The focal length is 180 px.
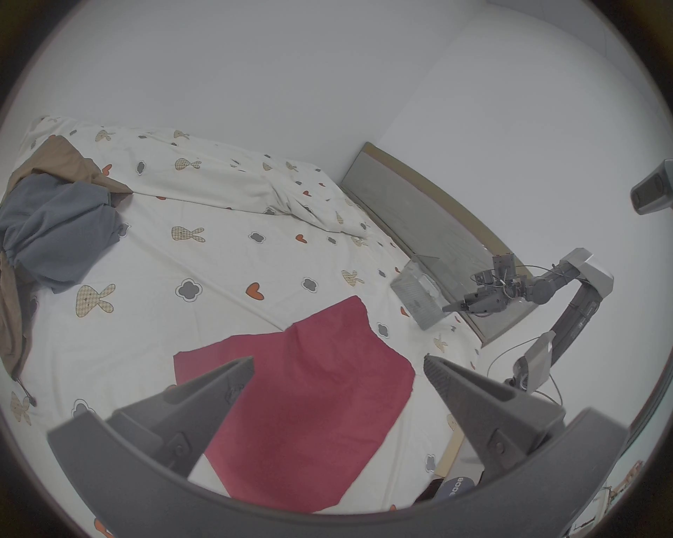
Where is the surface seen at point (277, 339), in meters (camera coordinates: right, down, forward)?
(-0.080, 0.093, 0.231)

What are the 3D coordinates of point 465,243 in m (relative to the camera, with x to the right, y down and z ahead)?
(0.653, -0.137, 0.804)

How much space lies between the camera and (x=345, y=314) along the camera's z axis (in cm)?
34.5

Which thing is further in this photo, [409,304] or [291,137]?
[291,137]

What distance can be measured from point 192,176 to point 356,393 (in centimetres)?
66.1

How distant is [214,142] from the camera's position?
64.5 centimetres

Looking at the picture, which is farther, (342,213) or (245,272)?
(342,213)

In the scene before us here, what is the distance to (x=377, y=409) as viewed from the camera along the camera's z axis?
9.07 inches

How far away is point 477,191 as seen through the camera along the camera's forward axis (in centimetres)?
83.7

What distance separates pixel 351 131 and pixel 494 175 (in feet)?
3.088

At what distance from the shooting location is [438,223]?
0.894 meters

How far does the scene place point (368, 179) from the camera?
1186mm

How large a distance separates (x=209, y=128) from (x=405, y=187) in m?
1.106

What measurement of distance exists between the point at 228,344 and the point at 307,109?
1.161 metres

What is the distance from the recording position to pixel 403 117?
1079 mm

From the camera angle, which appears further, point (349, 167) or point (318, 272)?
point (349, 167)

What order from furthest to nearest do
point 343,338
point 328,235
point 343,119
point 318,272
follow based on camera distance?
1. point 343,119
2. point 328,235
3. point 318,272
4. point 343,338

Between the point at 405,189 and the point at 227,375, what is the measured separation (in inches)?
46.34

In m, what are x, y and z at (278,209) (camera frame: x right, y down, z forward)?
(-0.202, -0.210, 0.591)

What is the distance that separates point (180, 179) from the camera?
0.386 m

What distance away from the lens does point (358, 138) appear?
3.726ft

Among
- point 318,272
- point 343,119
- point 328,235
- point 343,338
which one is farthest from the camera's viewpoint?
point 343,119

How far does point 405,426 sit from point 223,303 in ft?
1.377
